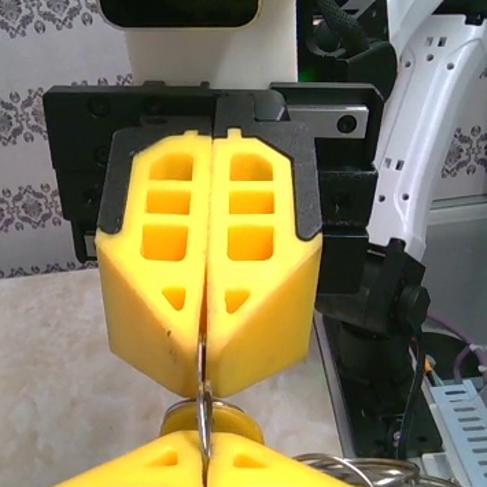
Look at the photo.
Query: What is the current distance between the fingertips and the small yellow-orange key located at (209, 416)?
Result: 0.008 metres
